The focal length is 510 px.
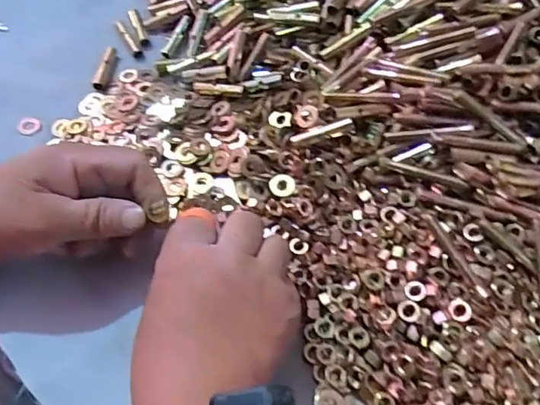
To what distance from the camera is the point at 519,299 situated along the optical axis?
310mm

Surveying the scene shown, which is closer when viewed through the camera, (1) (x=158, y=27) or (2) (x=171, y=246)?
(2) (x=171, y=246)

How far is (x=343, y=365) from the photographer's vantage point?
296mm

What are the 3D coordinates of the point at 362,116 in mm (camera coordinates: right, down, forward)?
(66, -61, 354)

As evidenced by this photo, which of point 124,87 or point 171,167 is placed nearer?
point 171,167

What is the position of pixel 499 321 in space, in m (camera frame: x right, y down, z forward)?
(0.135, 0.069, 0.299)

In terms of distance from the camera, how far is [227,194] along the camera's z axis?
0.365 metres

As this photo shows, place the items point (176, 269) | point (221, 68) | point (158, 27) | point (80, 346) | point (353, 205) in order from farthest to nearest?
point (158, 27) → point (221, 68) → point (353, 205) → point (80, 346) → point (176, 269)

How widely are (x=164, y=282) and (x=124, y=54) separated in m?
0.258

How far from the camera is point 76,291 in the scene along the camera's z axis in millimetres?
328

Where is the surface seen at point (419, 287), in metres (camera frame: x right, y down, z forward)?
(0.088, 0.049, 0.300)

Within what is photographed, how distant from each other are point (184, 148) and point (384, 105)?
0.148 metres

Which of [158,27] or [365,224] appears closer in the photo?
[365,224]

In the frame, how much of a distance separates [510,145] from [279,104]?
6.40 inches

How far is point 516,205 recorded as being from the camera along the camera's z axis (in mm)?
324

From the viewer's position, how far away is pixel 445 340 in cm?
28.8

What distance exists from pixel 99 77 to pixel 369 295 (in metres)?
0.280

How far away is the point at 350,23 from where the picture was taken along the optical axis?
0.393 meters

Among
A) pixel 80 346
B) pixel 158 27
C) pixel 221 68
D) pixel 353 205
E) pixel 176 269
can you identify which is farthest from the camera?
pixel 158 27

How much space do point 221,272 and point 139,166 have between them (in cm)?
9.0

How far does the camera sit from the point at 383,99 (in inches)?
13.96

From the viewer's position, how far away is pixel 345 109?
1.146 ft

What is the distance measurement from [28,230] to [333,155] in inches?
7.61
